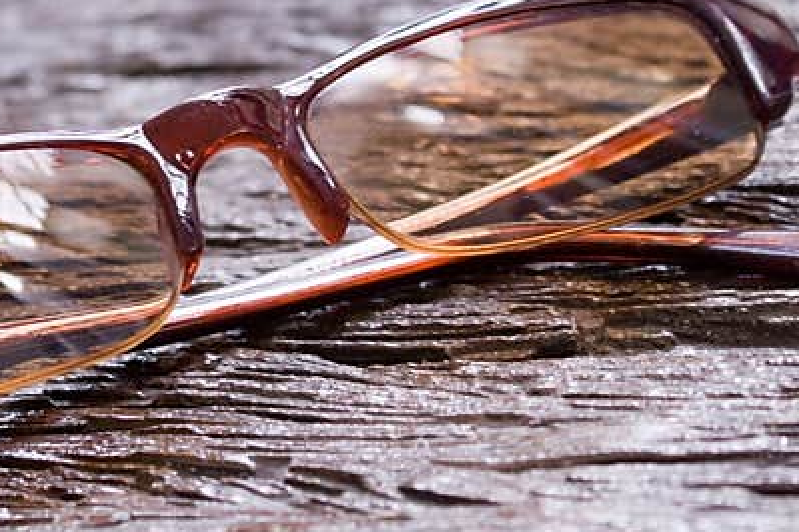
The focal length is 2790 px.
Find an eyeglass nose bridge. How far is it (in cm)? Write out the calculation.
Location: (249, 133)
Edge pixels: (155, 115), (347, 197)
Size in the image = sqrt((347 - 155)^2 + (197 - 115)^2) = 209 px
True size: about 2.2 cm
Depth = focal length * true size / size in the image = 2790 * 2.2 / 209 = 29.4 cm
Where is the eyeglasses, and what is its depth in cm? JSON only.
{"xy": [135, 233], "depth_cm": 29.5}
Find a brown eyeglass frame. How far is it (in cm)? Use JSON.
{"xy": [173, 161], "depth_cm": 29.7}
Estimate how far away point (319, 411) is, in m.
0.29
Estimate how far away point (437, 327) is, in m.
0.31
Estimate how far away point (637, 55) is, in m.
0.32
